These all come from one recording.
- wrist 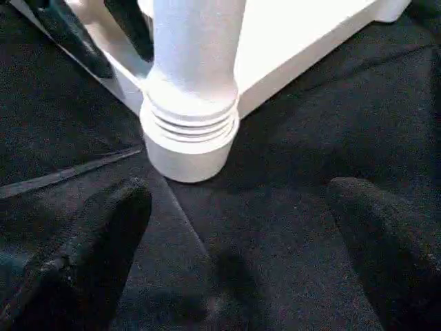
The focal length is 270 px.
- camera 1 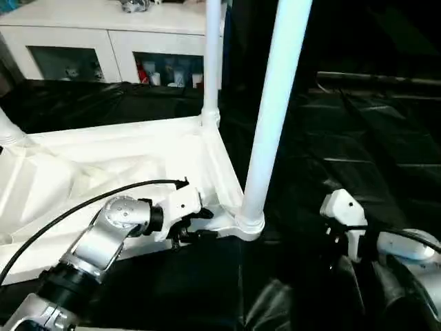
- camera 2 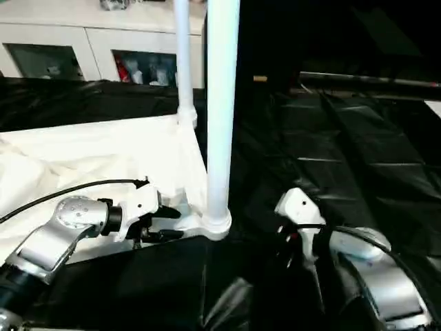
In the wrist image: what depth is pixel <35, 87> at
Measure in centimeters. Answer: 21.8 centimetres.
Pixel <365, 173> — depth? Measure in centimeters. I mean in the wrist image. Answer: 22.9 centimetres.
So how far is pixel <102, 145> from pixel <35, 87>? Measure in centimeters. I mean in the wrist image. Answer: 8.3 centimetres.
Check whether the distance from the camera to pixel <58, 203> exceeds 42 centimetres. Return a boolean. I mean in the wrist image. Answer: False
